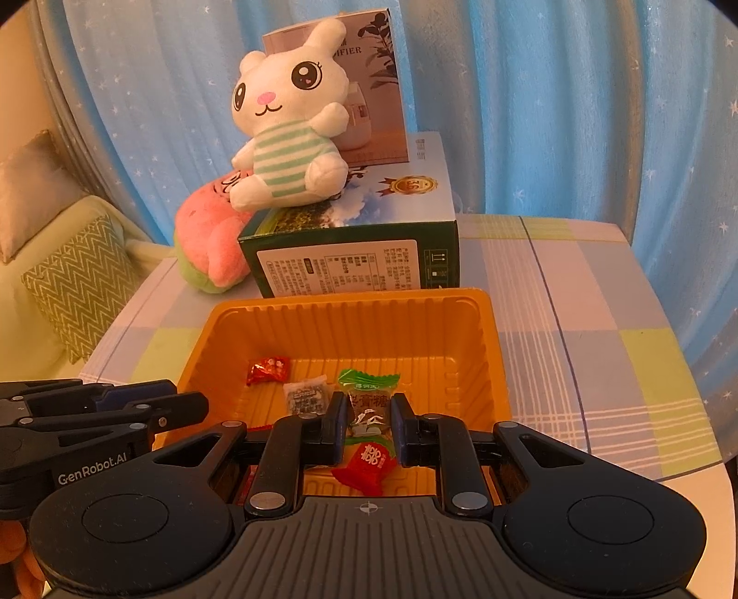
If I drew a straight line from the green carton at (355, 258) to the pink star plush at (208, 244), how long would it be?
Best guess: 20.7 cm.

Point (316, 313) — depth?
Estimated at 32.5 cm.

How far does the green-topped candy at (369, 401) lie from the point of view of this shot?
It's 13.4 cm away.

Checking: how far is the green carton at (355, 258) from my camera right now?
Roughly 30.8 cm from the viewpoint.

So how far away from us is the pink star plush at (208, 244) in this picture?
Close to 38.9 cm.

At what distance from the camera does the small red candy at (268, 370) appear?
33.4 cm from the camera.

In terms of depth, which comes first from the camera: point (507, 216) or the white bunny plush at (291, 129)?
Looks like the white bunny plush at (291, 129).

I want to know how far the orange plastic tray at (351, 309) is from the camera.
I'd estimate 31.6 cm.

